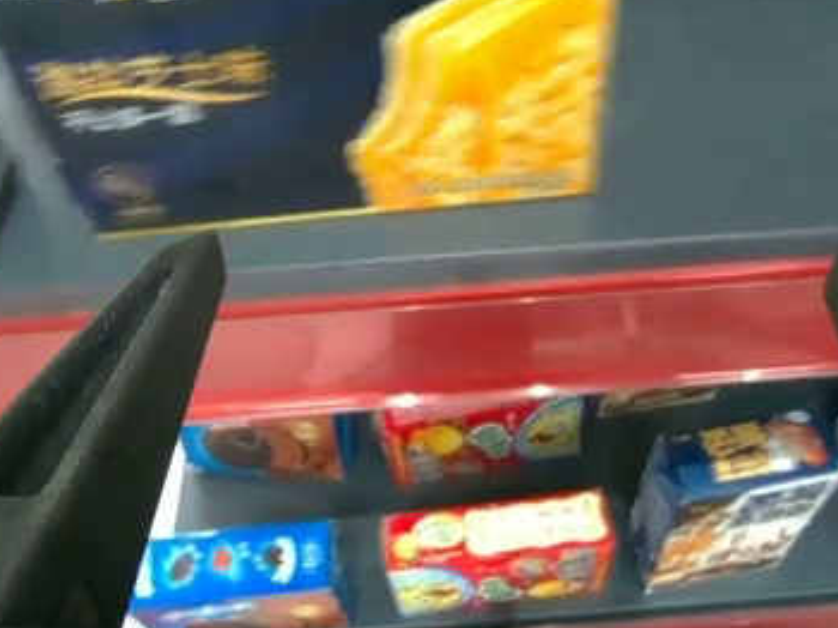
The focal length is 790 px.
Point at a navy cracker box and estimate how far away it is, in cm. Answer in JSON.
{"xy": [305, 46], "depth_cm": 19.0}
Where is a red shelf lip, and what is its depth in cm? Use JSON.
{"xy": [693, 324], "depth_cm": 23.3}
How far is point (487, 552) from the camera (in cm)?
47.6
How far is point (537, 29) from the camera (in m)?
0.192
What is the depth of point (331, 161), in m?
0.220
